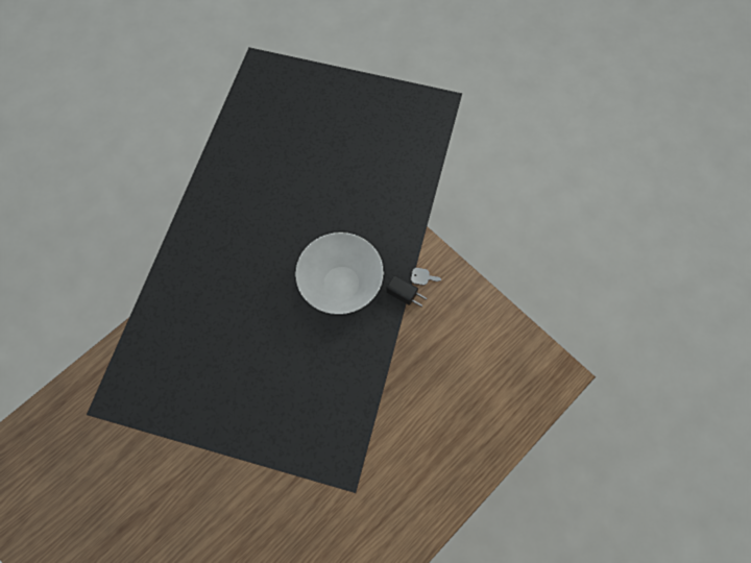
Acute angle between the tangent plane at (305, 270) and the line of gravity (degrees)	36
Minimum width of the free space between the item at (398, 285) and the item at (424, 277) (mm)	11
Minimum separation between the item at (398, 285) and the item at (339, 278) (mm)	18
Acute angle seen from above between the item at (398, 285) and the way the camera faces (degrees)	58
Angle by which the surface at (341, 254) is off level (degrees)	49
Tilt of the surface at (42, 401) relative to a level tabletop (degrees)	0
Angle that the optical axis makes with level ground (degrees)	69
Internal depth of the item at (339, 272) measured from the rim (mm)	45
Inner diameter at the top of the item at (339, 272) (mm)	123
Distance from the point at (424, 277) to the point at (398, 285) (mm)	50
